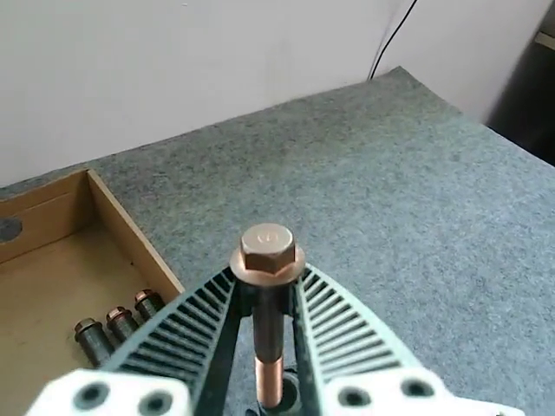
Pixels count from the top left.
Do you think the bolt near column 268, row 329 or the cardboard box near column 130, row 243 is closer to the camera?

In the comparison between the bolt near column 268, row 329 and the cardboard box near column 130, row 243, the closer to the camera is the bolt.

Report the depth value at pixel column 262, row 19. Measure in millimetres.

Pixel column 262, row 19 lies at roughly 442 millimetres from the camera.

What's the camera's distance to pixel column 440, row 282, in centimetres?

Pixel column 440, row 282 lies at roughly 37.3 centimetres from the camera.

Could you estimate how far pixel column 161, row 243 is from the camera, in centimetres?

The distance between the lens and pixel column 161, row 243 is 36.5 centimetres.

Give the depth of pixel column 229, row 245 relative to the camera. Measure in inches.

The range from the camera to pixel column 229, row 245 is 14.6 inches.

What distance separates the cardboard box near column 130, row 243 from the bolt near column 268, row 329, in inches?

A string stretched from the cardboard box near column 130, row 243 to the bolt near column 268, row 329 would measure 9.3 inches.

